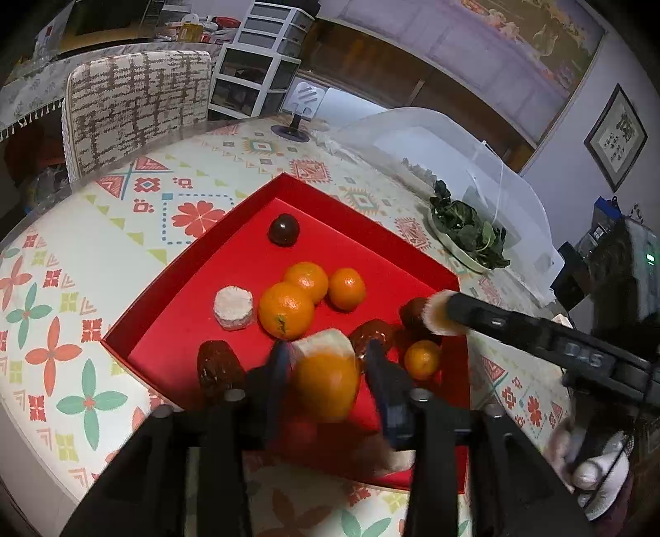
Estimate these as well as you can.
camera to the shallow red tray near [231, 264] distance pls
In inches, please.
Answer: 7.4 inches
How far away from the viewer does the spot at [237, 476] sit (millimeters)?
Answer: 45 millimeters
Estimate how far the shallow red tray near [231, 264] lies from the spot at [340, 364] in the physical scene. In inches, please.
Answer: 4.7 inches
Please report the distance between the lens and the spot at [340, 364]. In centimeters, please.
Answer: 12.0 centimeters
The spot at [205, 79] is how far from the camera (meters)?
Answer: 0.426 meters
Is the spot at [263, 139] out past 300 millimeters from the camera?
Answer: yes
